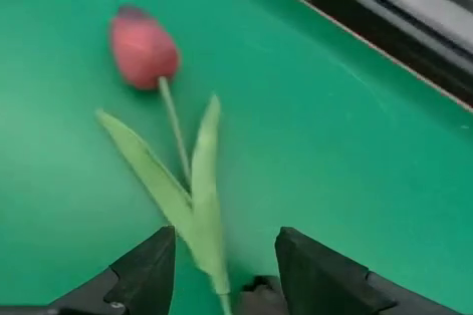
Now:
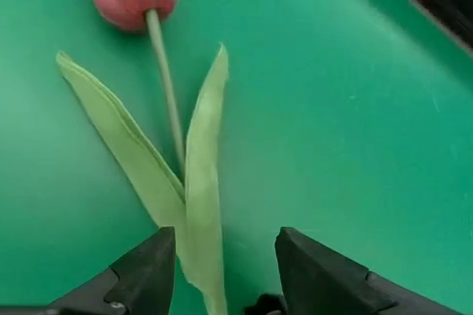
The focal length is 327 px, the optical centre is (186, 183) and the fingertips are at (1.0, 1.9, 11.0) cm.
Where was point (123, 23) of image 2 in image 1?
[141, 85]
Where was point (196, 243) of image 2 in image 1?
[202, 238]
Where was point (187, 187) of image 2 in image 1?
[193, 198]
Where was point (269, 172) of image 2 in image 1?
[262, 184]
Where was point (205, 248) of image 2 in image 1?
[209, 241]
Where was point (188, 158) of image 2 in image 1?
[193, 176]
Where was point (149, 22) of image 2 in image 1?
[159, 84]
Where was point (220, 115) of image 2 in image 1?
[216, 145]
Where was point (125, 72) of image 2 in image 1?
[144, 118]
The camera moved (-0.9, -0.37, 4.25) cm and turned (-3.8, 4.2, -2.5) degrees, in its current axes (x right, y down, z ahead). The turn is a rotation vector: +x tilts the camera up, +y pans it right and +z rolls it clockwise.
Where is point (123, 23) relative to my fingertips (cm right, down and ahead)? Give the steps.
Same point in image 1: (141, 85)
Lens distortion: small
Corrected for the turn = (141, 85) rotated by (3.8, -4.2, 2.5) degrees = (120, 57)
Shift in y = 57 − 23 = 34 px
Pixels from centre = 57 − 183 = -126 px
Depth = (focal length × move down − pixels from centre × move ahead) ÷ shift = (327 × (-0.37) − (-126) × 4.25) ÷ 34 = (-120.99 − (-535.5)) ÷ 34 = 414.51 ÷ 34 = 12.2 cm
Right of the camera = (x − centre x) × depth ÷ focal length = (123 − 186) × 12.2 ÷ 327 = -2.4 cm
Down from the camera = (y − centre y) × depth ÷ focal length = (23 − 183) × 12.2 ÷ 327 = -6.0 cm
From the fingertips = (right, down, depth) − fingertips = (-2.4, -6.0, 12.2) − (1.0, 1.9, 11.0) = (-3.4, -7.9, 1.2) cm
Between the fingers? no
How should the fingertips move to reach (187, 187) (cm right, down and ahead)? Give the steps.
Same point in image 1: (193, 198)
Lens distortion: small
Corrected for the turn = (193, 198) rotated by (3.8, -4.2, 2.5) degrees = (169, 176)
Shift in x = 169 − 187 = -18 px
Pixels from centre = 169 − 186 = -17 px
Depth = (focal length × move right − pixels from centre × move ahead) ÷ shift = (327 × (-0.9) − (-17) × 4.25) ÷ (-18) = (-294.3 − (-72.25)) ÷ (-18) = -222.05 ÷ (-18) = 12.3 cm
Right of the camera = (x − centre x) × depth ÷ focal length = (187 − 186) × 12.3 ÷ 327 = 0.0 cm
Down from the camera = (y − centre y) × depth ÷ focal length = (187 − 183) × 12.3 ÷ 327 = 0.2 cm
From the fingertips = (right, down, depth) − fingertips = (0.0, 0.2, 12.3) − (1.0, 1.9, 11.0) = (-1.0, -1.7, 1.3) cm
Between the fingers? no
